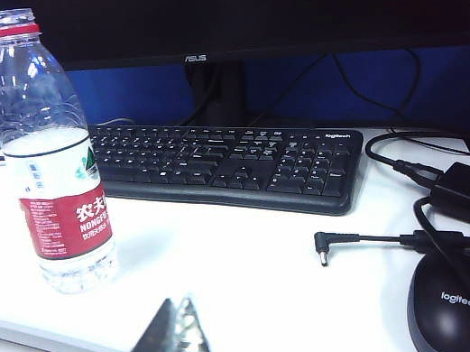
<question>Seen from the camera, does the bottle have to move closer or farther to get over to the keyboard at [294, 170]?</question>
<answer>farther</answer>
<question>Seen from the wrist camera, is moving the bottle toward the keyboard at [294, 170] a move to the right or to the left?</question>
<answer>right</answer>
